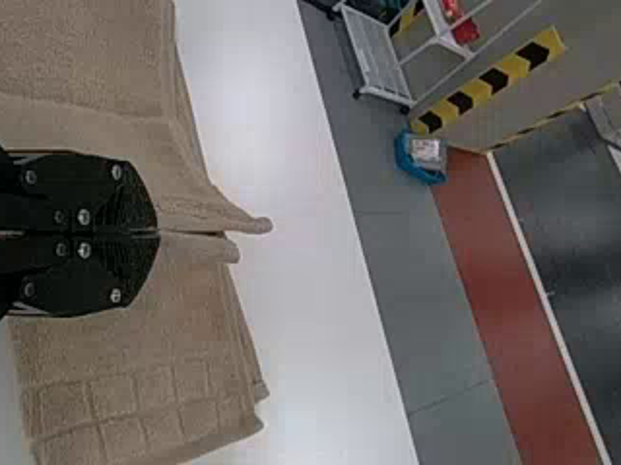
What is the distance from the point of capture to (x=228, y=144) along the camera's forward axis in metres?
0.439

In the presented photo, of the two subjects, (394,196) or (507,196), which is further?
(507,196)

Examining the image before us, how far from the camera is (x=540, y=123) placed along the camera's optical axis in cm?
256.8

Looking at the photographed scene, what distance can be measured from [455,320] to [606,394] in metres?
1.613

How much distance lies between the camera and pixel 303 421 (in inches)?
14.75

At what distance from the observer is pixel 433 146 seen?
7.124ft

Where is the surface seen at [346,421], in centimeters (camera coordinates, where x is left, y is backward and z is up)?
(-3.4, -40.3, -18.1)

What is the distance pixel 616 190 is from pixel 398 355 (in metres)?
4.771

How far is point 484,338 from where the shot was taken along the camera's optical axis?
81.73 inches

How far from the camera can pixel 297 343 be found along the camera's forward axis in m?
0.402

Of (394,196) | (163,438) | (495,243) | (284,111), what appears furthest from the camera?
(495,243)

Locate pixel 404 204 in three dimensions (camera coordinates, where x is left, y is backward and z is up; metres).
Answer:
(-0.456, -2.063, 0.137)

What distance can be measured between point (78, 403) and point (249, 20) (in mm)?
475

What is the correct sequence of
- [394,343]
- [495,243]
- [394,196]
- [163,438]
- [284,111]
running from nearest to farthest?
[163,438]
[284,111]
[394,343]
[394,196]
[495,243]

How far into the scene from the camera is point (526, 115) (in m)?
2.427

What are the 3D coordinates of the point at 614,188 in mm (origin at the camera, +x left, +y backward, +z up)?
(-3556, -4988, 513)

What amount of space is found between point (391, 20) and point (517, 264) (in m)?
1.679

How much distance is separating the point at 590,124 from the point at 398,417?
6.316 meters

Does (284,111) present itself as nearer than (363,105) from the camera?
Yes

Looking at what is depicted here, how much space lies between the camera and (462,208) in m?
2.433

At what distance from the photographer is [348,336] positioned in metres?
0.443

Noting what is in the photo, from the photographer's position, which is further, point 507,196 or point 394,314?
point 507,196

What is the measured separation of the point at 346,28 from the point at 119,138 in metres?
2.280
